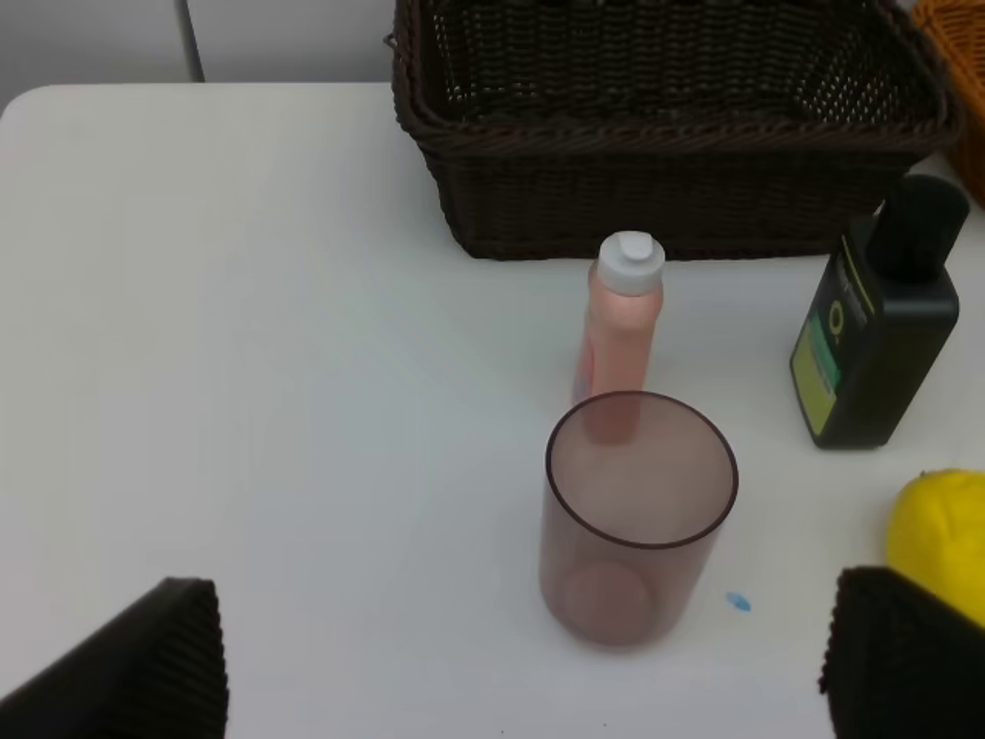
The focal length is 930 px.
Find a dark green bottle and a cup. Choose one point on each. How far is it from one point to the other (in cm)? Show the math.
Dark green bottle: at (881, 322), depth ≈ 39.5 cm
Cup: at (637, 501), depth ≈ 37.5 cm
Gap in the image plane ≈ 12.7 cm
Depth gap = 39.5 − 37.5 = 2.0 cm
Total distance = √(gap in the image plane² + depth gap²) = √(12.7² + 2.0²) = 12.9 cm
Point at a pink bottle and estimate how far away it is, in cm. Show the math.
Position in the image: (627, 273)
Edges: (586, 315), (655, 325)
Size in the image = √((655 − 586)² + (325 − 315)²) = 70 px
Physical size ≈ 3.1 cm
Depth = focal length × physical size ÷ size in the image = 930 × 3.1 ÷ 70 = 41.2 cm
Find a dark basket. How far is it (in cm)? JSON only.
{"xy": [730, 130], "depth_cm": 48.0}
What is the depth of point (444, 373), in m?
0.506
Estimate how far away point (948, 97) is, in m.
0.507
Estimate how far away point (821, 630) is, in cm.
41.6
